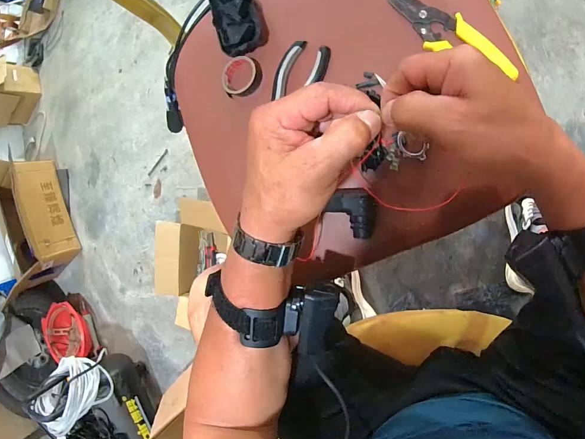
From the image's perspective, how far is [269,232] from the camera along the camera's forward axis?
0.256 m

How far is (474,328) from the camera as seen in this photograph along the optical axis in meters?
0.502

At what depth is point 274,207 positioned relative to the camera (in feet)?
0.800

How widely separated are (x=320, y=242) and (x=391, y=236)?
3.00 inches

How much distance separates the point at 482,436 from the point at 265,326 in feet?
0.772

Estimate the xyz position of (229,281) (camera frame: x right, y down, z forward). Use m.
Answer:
(-0.050, 0.048, 0.281)

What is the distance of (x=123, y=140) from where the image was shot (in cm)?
108.5

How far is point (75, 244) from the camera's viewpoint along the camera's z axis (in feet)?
4.029

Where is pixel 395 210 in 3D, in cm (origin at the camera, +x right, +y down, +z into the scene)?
(10.0, -0.9, 34.5)

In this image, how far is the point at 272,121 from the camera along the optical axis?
0.229 meters

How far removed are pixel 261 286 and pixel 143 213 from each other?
3.030 ft

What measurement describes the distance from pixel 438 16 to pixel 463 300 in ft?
1.906

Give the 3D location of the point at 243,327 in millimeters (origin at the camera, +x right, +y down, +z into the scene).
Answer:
(-41, 85, 283)

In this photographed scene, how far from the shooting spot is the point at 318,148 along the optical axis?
0.226 m

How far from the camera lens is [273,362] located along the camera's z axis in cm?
30.3

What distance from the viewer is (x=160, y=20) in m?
0.456

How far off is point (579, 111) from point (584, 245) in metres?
0.673
